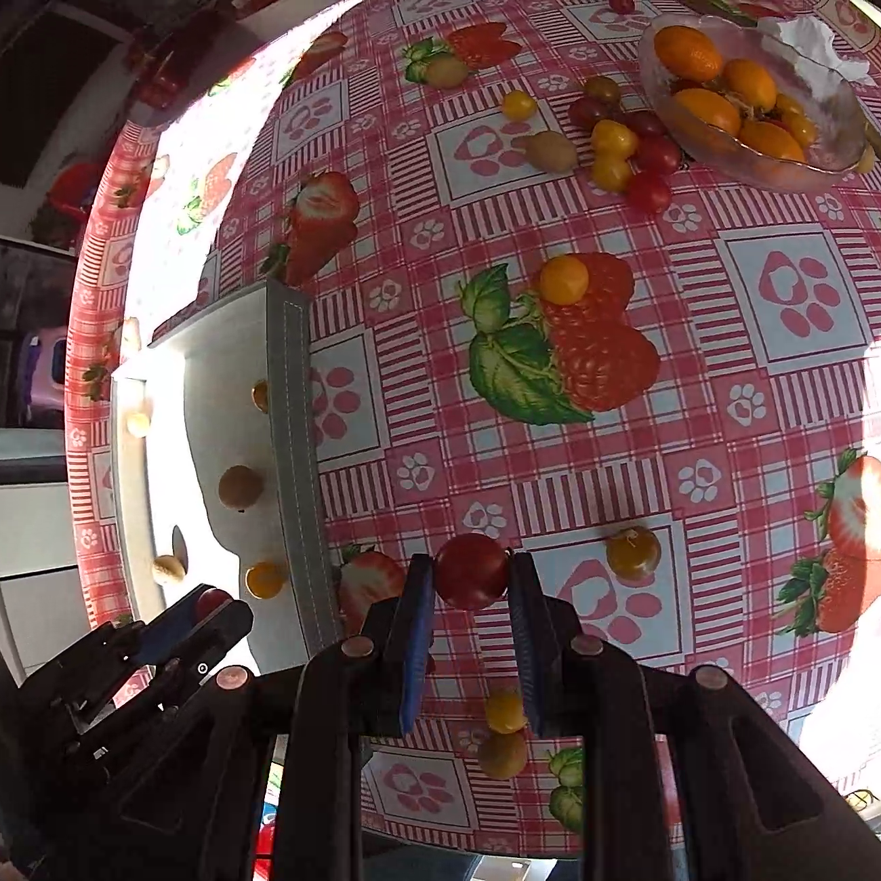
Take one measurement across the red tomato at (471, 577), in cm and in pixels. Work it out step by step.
Actual size ≈ 2.3 cm
Edges: (471, 533), (471, 610)
Size in pixels = 610 − 533 = 77 px
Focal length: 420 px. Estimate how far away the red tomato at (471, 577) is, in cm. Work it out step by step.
Distance = focal length × actual size ÷ size in pixels = 420 × 2.3 ÷ 77 = 12.5 cm
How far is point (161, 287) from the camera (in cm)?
28.1
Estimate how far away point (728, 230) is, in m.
0.148
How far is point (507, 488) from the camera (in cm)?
18.5
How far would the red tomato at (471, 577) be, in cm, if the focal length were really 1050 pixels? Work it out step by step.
Distance = focal length × actual size ÷ size in pixels = 1050 × 2.3 ÷ 77 = 31.4 cm
